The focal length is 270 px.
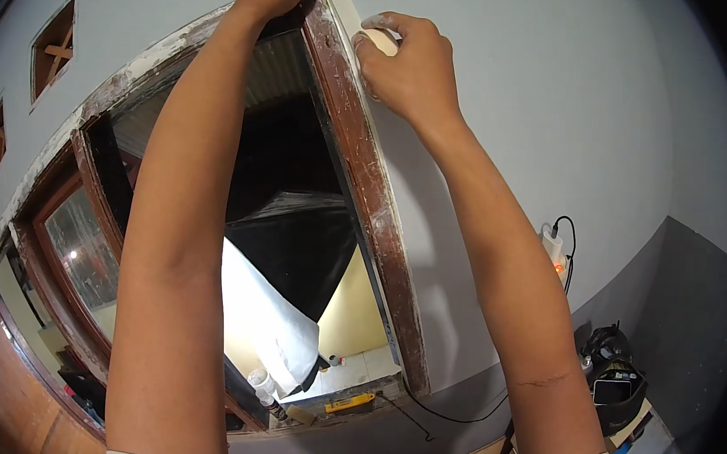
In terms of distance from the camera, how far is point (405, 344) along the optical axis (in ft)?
1.547

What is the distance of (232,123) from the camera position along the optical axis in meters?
0.185

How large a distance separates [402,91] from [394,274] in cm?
28.6

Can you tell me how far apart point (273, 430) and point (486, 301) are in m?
0.650

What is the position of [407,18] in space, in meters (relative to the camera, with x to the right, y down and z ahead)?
(0.043, -0.183, 0.183)

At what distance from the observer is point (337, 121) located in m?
0.319

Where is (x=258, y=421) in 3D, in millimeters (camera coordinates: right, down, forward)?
(-249, 483, 498)

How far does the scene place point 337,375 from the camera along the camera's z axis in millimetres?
1900

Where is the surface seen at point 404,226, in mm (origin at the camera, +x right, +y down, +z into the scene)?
(59, -1, 385)

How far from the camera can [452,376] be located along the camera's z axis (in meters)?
0.545

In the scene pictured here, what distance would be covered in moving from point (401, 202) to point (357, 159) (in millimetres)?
86

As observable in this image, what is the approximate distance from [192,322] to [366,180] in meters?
0.270

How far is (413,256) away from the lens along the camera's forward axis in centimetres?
40.4

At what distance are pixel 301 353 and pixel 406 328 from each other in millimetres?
404

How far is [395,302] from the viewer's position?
1.411 feet

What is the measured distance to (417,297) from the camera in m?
0.434

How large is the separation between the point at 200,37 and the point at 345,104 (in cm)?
22.6

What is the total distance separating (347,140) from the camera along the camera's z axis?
1.083ft
